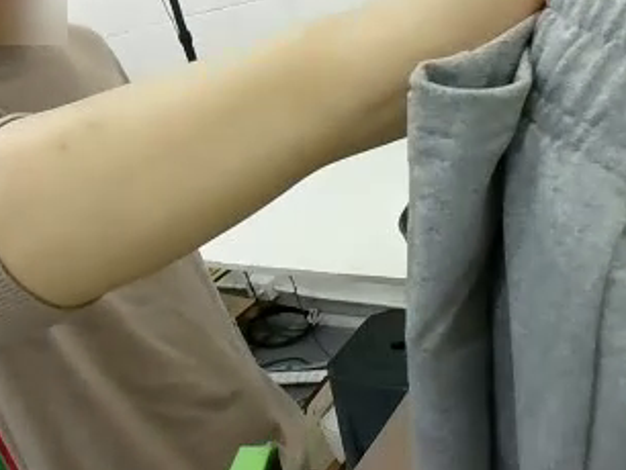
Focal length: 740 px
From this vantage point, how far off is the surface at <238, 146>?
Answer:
About 0.263m
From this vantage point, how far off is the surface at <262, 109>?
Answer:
About 0.258m
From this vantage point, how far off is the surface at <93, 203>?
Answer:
About 0.279m
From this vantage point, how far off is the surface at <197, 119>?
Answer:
About 0.264m
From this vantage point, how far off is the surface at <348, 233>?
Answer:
About 1.277m
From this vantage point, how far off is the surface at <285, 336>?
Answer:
About 2.540m
